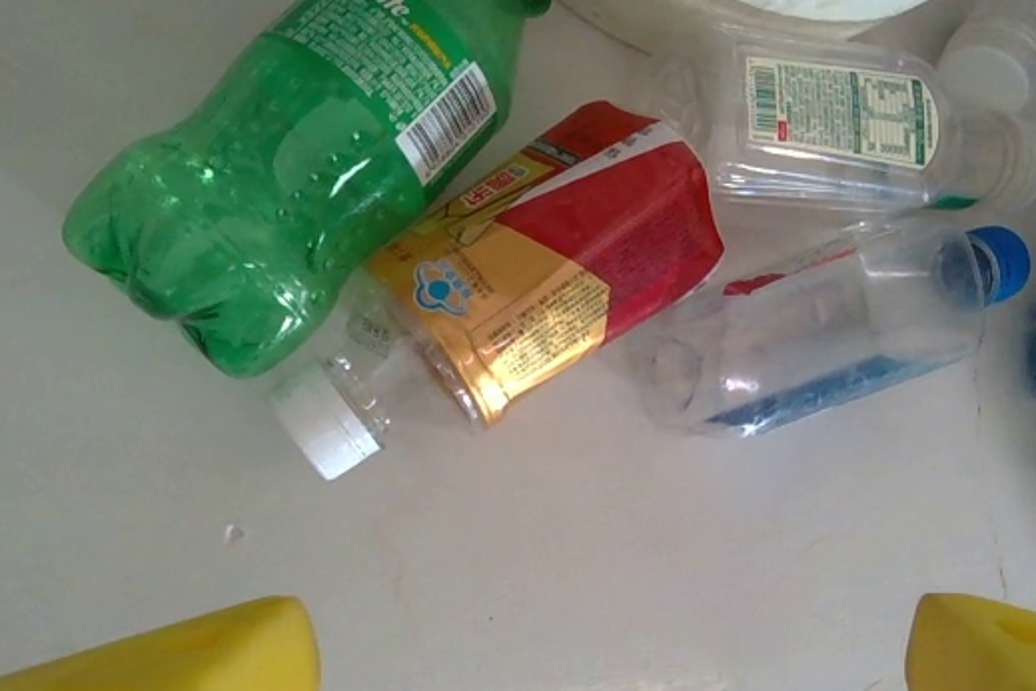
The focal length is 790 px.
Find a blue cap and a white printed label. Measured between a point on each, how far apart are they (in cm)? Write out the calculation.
Blue cap: pixel (1003, 256), depth ≈ 29.7 cm
White printed label: pixel (833, 110), depth ≈ 24.5 cm
Gap across the image ≈ 9.0 cm
Depth gap = 29.7 - 24.5 = 5.2 cm
Distance = sqrt(gap across the image^2 + depth gap^2) = sqrt(9.0^2 + 5.2^2) = 10.4 cm
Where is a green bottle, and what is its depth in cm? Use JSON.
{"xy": [234, 220], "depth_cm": 17.9}
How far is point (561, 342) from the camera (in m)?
0.212
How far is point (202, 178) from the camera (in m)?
0.176
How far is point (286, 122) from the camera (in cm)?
18.3
